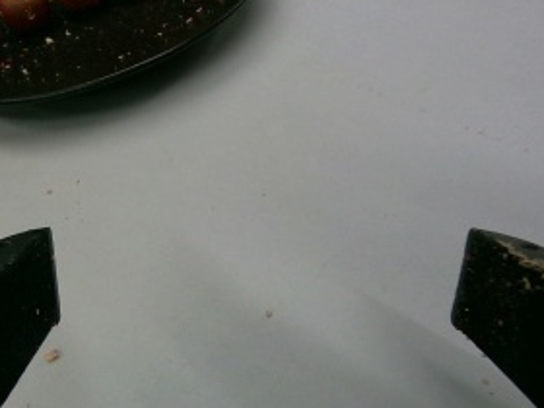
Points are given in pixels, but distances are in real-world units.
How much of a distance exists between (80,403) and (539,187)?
158mm

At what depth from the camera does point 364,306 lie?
12.7cm

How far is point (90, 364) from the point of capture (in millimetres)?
120

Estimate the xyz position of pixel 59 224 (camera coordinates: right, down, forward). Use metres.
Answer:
(-0.083, 0.008, 0.155)

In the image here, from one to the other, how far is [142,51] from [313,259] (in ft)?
0.432

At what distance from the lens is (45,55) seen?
216 mm

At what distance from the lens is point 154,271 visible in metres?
0.139

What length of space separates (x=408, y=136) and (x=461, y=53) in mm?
58

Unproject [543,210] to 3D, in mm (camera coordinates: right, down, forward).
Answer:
(84, 2, 144)

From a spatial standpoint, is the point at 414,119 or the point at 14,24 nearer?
the point at 414,119

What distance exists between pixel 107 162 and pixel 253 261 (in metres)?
0.082

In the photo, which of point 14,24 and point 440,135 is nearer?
point 440,135

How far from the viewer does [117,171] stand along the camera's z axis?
0.558 feet

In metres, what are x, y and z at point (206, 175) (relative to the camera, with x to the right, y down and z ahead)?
(-0.026, -0.011, 0.165)

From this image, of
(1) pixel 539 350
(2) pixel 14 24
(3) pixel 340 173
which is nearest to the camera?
(1) pixel 539 350

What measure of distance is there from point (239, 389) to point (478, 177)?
0.349ft

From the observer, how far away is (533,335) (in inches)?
3.05

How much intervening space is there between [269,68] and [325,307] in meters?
0.124

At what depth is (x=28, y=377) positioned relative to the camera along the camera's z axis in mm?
118

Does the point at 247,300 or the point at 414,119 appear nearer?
the point at 247,300

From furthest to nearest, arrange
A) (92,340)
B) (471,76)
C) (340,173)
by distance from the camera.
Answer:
(471,76)
(340,173)
(92,340)

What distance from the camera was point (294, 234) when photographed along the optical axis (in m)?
0.145

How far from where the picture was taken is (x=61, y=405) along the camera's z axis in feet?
0.370
